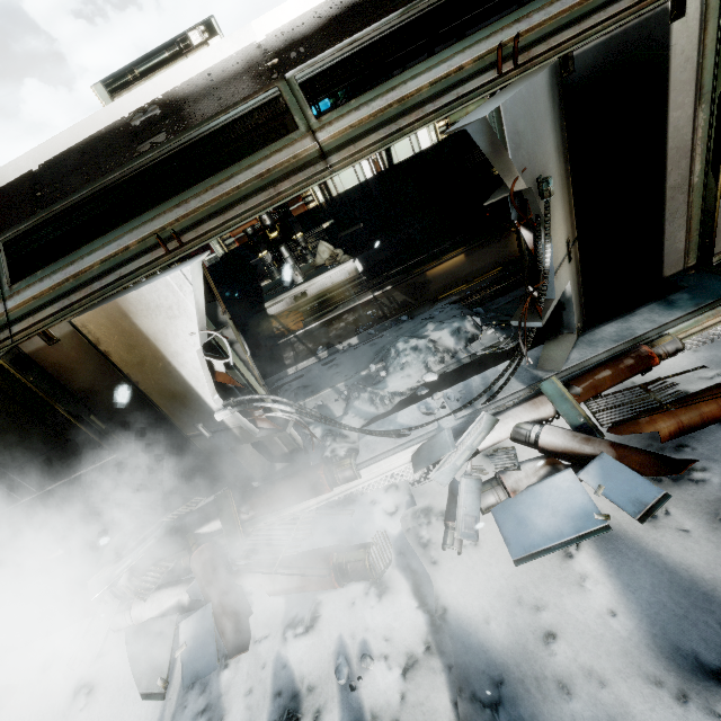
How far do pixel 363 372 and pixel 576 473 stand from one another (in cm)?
311

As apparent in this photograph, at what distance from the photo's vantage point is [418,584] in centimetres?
325

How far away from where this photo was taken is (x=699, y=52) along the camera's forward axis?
3.23 meters

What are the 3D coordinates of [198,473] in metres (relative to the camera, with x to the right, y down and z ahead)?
(-2.16, 1.51, 4.81)

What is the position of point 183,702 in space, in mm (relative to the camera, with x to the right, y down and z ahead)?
(-1558, 3003, 3166)

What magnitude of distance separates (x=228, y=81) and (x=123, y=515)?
5740mm

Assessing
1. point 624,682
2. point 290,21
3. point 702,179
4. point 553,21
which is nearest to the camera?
point 624,682

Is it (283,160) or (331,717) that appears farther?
(283,160)

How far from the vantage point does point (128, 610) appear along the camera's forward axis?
3969 mm

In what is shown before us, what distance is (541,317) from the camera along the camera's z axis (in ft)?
11.0

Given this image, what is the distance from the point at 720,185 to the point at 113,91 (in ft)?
31.7

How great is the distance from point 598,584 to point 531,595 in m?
0.50

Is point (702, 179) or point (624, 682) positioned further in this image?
point (702, 179)

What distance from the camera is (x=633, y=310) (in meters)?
4.21

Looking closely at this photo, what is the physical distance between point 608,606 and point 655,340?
2.60m

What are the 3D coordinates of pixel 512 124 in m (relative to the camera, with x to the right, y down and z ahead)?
(1.06, -1.66, 2.53)

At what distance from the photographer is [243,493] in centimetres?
433

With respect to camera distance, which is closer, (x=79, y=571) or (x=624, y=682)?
(x=624, y=682)

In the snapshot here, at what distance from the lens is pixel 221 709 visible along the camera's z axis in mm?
2934

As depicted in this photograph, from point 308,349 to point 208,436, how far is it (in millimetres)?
4149

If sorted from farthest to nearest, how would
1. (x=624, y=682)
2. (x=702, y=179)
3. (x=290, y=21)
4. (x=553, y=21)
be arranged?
(x=290, y=21), (x=702, y=179), (x=553, y=21), (x=624, y=682)

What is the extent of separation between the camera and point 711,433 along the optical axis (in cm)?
302

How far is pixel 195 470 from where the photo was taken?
4770mm
